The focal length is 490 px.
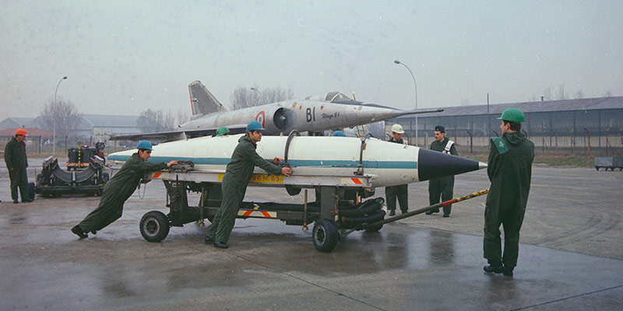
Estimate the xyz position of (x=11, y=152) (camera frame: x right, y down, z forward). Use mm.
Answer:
(-7549, -88, 12336)

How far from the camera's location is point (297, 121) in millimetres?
17062

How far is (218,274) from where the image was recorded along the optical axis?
5727mm

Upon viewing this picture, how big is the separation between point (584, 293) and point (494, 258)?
99cm

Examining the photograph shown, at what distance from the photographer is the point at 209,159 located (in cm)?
822

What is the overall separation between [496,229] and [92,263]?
5.00m

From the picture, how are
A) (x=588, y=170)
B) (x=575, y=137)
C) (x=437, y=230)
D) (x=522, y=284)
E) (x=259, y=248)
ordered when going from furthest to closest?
(x=575, y=137) → (x=588, y=170) → (x=437, y=230) → (x=259, y=248) → (x=522, y=284)

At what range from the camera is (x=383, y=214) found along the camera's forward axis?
752 cm

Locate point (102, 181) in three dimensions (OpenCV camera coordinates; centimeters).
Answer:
(-616, 77, 1445)

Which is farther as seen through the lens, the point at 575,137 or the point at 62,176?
the point at 575,137

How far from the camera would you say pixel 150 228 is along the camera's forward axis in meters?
7.82

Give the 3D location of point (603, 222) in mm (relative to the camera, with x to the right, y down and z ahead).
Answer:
(5536, 1279, 9312)

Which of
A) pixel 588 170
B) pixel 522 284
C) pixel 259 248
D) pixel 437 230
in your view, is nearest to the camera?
pixel 522 284

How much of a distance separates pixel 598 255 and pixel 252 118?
13221 millimetres

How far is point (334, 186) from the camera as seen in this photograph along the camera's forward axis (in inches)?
287

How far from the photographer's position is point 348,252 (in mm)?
7047

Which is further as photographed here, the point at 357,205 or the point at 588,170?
the point at 588,170

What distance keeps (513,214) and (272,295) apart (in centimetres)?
298

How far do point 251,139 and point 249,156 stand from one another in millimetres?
369

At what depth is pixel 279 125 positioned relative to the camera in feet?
56.5

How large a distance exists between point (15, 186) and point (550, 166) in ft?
100

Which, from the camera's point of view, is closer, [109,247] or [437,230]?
[109,247]

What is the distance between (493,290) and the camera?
5129mm
